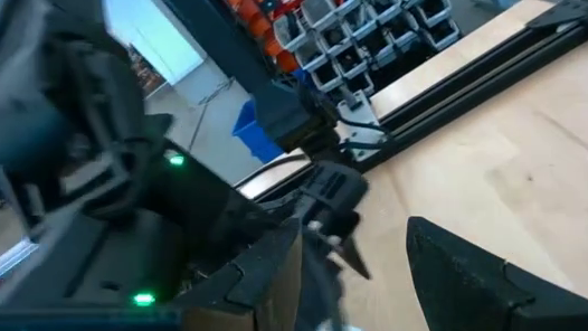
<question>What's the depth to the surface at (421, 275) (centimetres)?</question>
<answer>9</answer>
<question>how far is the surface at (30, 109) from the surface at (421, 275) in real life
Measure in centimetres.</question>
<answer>18</answer>
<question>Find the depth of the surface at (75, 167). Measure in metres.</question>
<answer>0.18</answer>
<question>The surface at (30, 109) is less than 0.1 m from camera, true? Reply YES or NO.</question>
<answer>NO</answer>
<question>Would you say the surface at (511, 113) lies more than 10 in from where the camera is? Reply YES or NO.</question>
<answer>YES</answer>
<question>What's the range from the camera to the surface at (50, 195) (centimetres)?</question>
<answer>20</answer>
